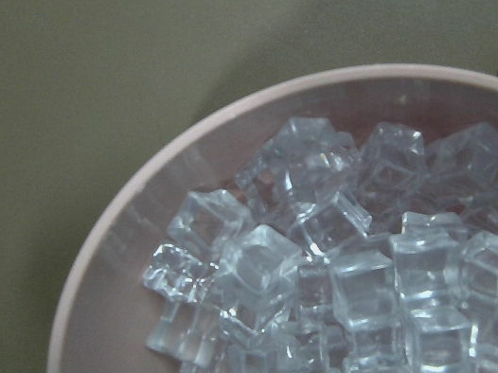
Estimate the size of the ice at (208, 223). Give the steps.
Real size ≈ 2.6 cm
Edge pixels: (187, 249), (232, 197)
Size in the image = √((232 − 187)² + (249 − 197)²) = 69 px
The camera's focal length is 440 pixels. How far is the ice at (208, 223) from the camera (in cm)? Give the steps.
Depth = focal length × real size / size in the image = 440 × 2.6 / 69 = 16.6 cm
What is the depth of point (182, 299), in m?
0.169
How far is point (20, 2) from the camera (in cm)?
20.3
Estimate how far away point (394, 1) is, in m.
0.207
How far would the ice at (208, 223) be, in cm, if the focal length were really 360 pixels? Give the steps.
Depth = focal length × real size / size in the image = 360 × 2.6 / 69 = 13.6 cm
